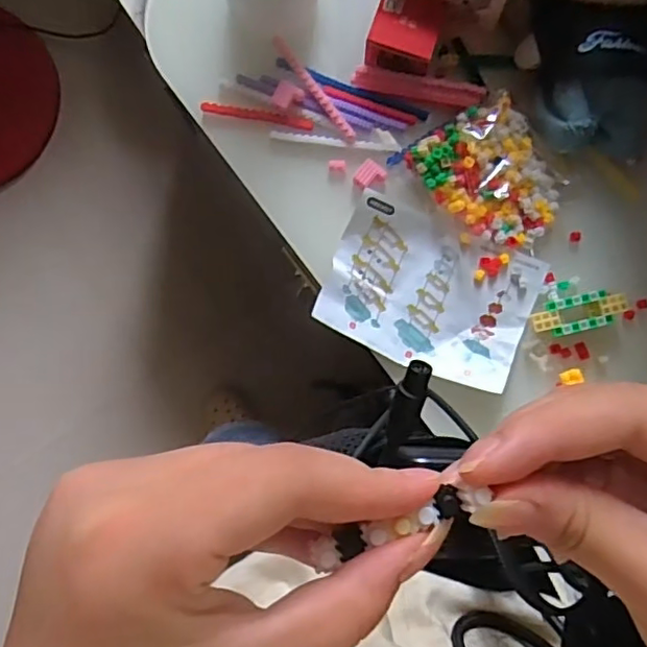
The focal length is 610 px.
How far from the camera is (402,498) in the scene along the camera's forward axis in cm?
15.2

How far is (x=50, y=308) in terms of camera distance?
1346mm

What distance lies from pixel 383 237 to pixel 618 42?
0.221 meters

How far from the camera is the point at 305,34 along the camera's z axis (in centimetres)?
51.1

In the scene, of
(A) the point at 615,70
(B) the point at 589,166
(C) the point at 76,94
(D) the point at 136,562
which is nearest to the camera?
(D) the point at 136,562

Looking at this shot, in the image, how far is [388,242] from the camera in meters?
0.502

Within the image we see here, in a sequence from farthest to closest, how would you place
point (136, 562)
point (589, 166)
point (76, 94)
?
point (76, 94) > point (589, 166) > point (136, 562)

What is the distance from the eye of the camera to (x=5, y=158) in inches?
51.39

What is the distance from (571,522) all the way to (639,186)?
43.4 centimetres

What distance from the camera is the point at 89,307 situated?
1.338 m

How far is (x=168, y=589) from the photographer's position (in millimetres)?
123

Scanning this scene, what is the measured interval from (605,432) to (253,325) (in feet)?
3.743

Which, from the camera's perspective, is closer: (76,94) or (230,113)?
(230,113)

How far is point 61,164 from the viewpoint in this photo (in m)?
1.300

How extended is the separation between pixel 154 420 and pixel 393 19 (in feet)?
3.408

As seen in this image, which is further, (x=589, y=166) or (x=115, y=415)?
(x=115, y=415)

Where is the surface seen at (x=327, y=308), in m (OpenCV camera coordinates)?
(0.003, -0.012, 0.481)

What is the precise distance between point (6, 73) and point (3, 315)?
514 millimetres

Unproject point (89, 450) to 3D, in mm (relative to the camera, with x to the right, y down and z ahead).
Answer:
(-508, 275, 1316)

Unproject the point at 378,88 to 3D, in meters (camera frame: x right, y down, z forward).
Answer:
(0.046, -0.197, 0.509)

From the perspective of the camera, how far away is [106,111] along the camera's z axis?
125.0 cm

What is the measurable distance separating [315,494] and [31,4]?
5.359ft

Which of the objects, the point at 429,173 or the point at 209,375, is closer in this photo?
the point at 429,173
